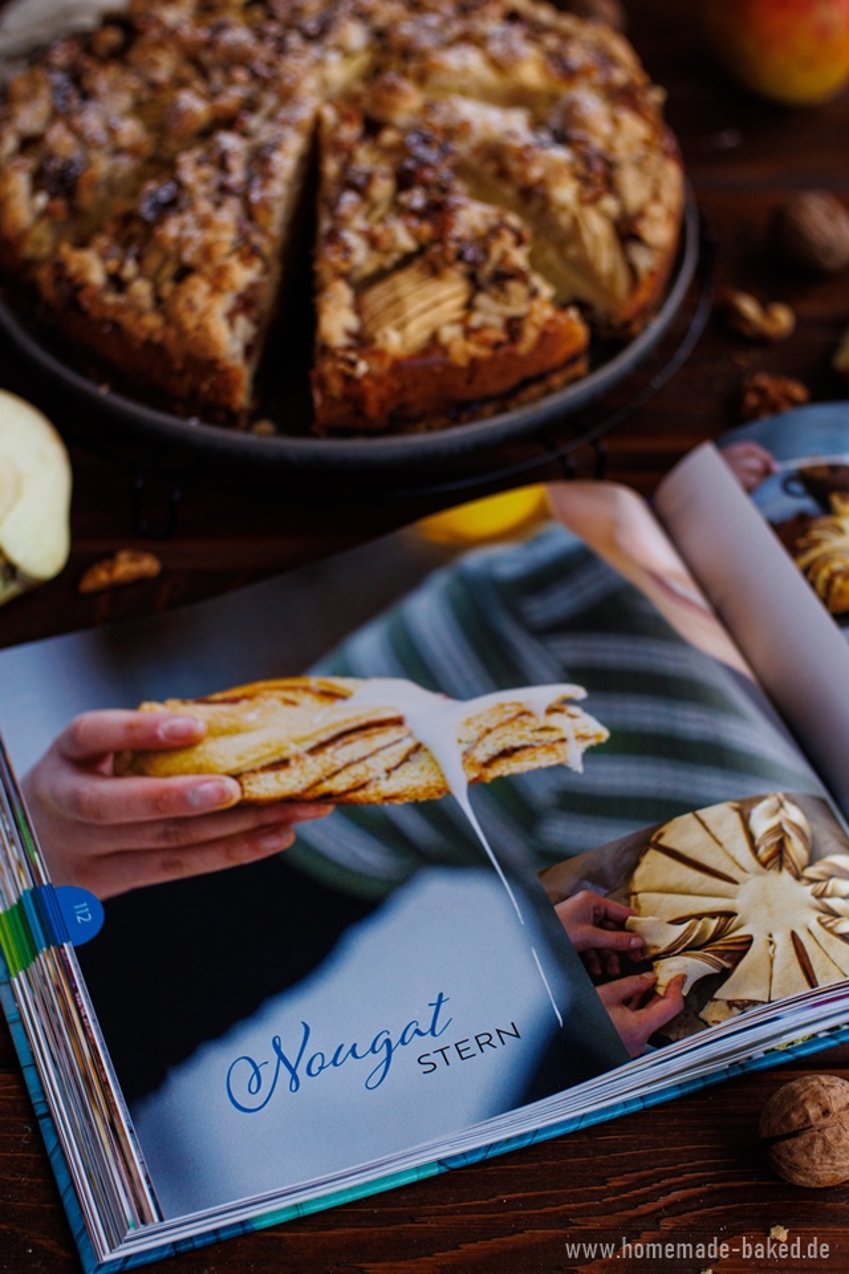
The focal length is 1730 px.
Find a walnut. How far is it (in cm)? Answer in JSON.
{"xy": [120, 571], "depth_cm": 52.0}
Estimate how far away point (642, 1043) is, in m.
0.415
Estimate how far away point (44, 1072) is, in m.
0.419
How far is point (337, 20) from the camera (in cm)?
57.7
